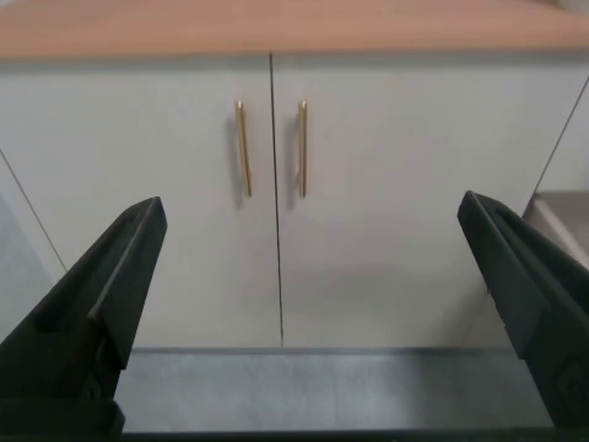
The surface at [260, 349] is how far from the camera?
The surface at [260, 349] sits about 975mm away.
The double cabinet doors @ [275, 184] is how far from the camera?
The double cabinet doors @ [275, 184] sits about 609mm away.
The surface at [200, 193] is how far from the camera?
The surface at [200, 193] sits about 617mm away.
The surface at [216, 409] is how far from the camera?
The surface at [216, 409] sits about 899mm away.
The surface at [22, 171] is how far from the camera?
The surface at [22, 171] sits about 588mm away.
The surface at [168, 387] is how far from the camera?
The surface at [168, 387] sits about 933mm away.
